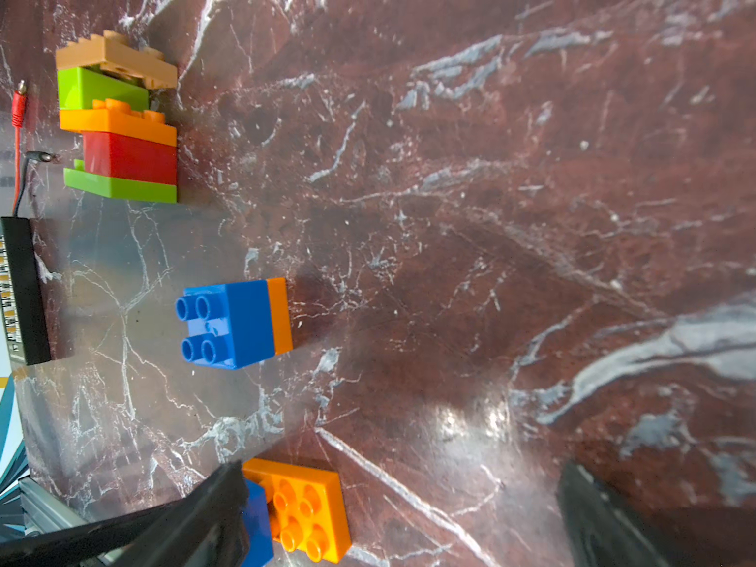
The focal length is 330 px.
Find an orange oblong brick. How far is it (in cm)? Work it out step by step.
Location: (304, 490)
Edges: (289, 551), (303, 467)
Apparent span = √((303 − 289)² + (551 − 467)²) = 85 px
True span ≈ 3.7 cm
Depth = focal length × true span ÷ apparent span = 330 × 3.7 ÷ 85 = 14.4 cm
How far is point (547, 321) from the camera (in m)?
0.096
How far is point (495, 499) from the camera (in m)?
0.110
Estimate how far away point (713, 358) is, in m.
0.078
